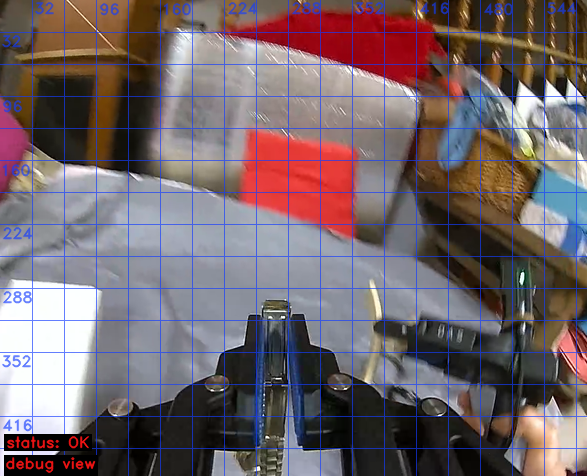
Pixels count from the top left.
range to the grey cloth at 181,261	58.3 cm.
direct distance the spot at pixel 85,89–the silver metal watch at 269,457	104.8 cm.
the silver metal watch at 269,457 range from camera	9.9 cm.
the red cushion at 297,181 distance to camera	100.5 cm.
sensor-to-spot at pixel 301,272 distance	65.6 cm.
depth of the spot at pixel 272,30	92.6 cm.
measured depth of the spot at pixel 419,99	103.0 cm.
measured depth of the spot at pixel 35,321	28.4 cm.
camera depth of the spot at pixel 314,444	6.4 cm.
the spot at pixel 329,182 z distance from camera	103.5 cm.
